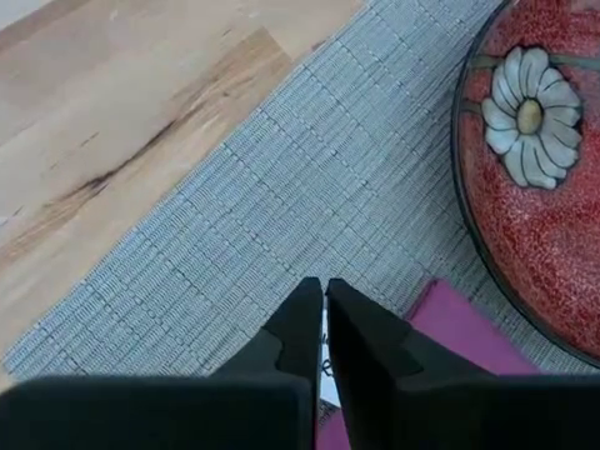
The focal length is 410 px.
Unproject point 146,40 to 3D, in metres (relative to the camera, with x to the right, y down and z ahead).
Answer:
(-0.074, -0.089, 0.193)

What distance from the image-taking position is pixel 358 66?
214mm

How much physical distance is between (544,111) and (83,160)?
9.20 inches

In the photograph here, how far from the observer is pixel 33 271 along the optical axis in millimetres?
168

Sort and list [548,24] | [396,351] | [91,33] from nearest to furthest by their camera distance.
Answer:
[396,351] → [91,33] → [548,24]

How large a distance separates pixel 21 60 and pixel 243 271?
0.139 metres

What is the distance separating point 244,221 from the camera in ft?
0.622

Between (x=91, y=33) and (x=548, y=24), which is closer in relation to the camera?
(x=91, y=33)

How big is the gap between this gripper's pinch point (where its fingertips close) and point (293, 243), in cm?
8.4

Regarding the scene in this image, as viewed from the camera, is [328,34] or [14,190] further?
[328,34]

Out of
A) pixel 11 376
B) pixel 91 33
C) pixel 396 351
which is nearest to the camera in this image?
pixel 396 351

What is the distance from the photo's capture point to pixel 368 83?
0.700 ft

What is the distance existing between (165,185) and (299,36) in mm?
103

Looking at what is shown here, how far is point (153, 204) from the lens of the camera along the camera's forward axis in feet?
0.598

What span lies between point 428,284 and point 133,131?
16.0 cm

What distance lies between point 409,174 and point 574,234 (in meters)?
0.091

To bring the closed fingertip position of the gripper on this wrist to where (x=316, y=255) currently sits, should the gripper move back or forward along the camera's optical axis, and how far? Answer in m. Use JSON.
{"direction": "forward", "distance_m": 0.084}

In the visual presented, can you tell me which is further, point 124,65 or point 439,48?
point 439,48

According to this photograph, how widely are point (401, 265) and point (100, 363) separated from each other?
5.68 inches

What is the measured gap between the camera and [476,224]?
19.3cm

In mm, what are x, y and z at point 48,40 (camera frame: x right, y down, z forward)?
(-116, -85, 183)

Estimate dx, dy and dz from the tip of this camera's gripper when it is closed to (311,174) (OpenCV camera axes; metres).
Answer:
(-0.002, -0.045, 0.090)

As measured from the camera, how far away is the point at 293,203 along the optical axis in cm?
19.5

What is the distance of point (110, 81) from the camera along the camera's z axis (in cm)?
18.7

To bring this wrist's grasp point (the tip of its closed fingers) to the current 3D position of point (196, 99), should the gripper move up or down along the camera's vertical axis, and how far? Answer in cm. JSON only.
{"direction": "up", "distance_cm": 8.0}

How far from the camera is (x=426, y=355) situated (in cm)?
6.5

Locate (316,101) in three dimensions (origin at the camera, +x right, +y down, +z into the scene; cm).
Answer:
(0.8, -6.2, 20.6)
